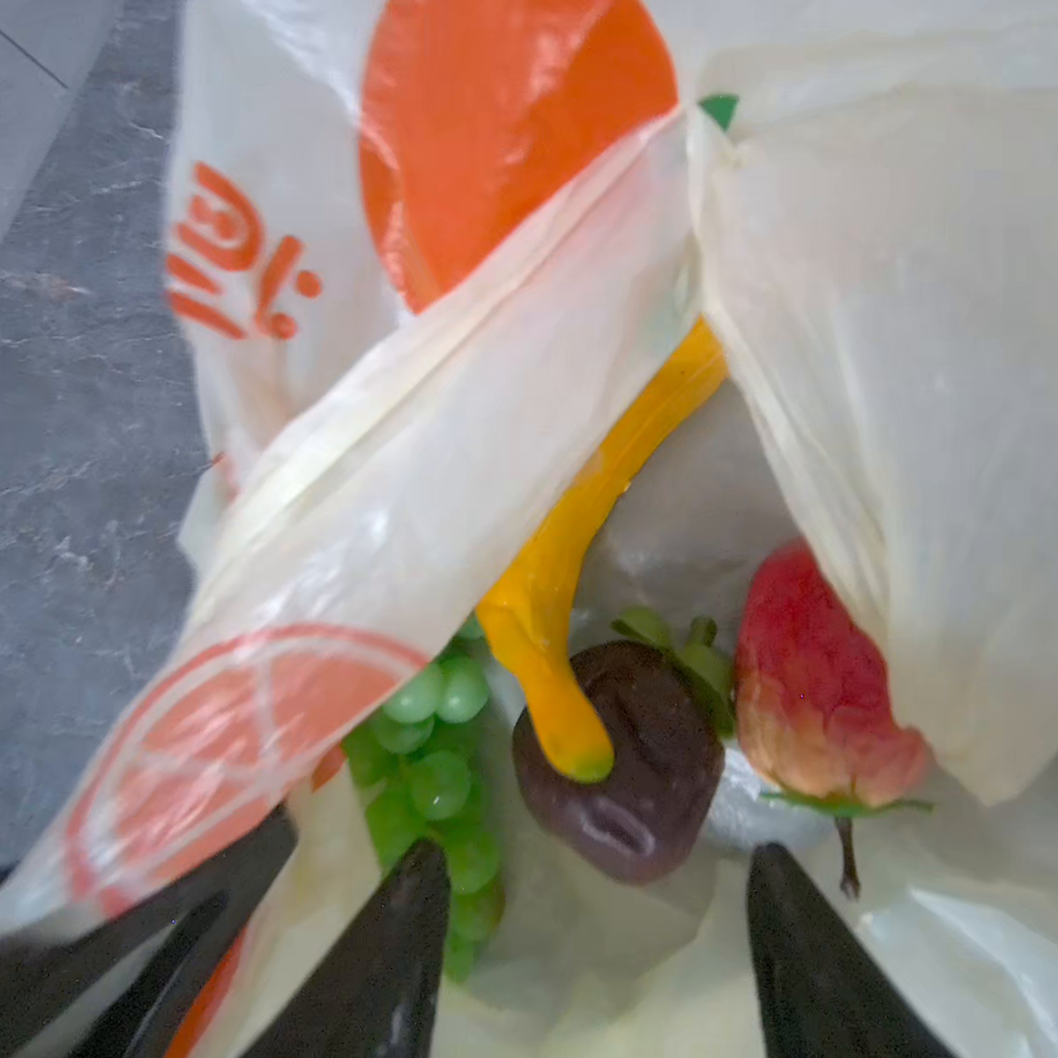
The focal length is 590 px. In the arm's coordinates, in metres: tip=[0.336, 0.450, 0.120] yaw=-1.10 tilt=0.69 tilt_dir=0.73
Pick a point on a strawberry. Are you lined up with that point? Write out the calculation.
Strawberry: at (815, 697)
Going straight down, the gripper lands at: (639, 792)
Gap right in the image: about 0.043 m
Gap up in the image: about 0.021 m
Image right, in the arm's axes = (cos(yaw), sin(yaw)) = (cos(-1.10), sin(-1.10)) = (0.454, -0.891)
Image up, in the arm's axes = (-sin(yaw), cos(yaw)) = (0.891, 0.454)
Move = gap right * image right + gap up * image up = 0.043 * (0.454, -0.891) + 0.021 * (0.891, 0.454) = (0.038, -0.029) m
Goal = tip + move = (0.336, 0.450) + (0.038, -0.029) = (0.374, 0.421) m
Length of the move = sqrt(0.038^2 + (-0.029)^2) = 0.048 m
Lined up (within 0.02 m)? 0.048 >= 0.02, so no
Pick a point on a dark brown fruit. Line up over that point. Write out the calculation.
Dark brown fruit: at (614, 778)
Going straight down, the gripper lands at: (639, 792)
Gap right in the image: about -0.006 m
Gap up in the image: about 0.003 m
Image right, in the arm's axes = (cos(yaw), sin(yaw)) = (cos(-1.10), sin(-1.10)) = (0.454, -0.891)
Image up, in the arm's axes = (-sin(yaw), cos(yaw)) = (0.891, 0.454)
Move = gap right * image right + gap up * image up = -0.006 * (0.454, -0.891) + 0.003 * (0.891, 0.454) = (0.000, 0.007) m
Goal = tip + move = (0.336, 0.450) + (0.000, 0.007) = (0.336, 0.457) m
Length of the move = sqrt(0.000^2 + 0.007^2) = 0.007 m
Lined up before the move (within 0.02 m)? 0.007 < 0.02, so yes
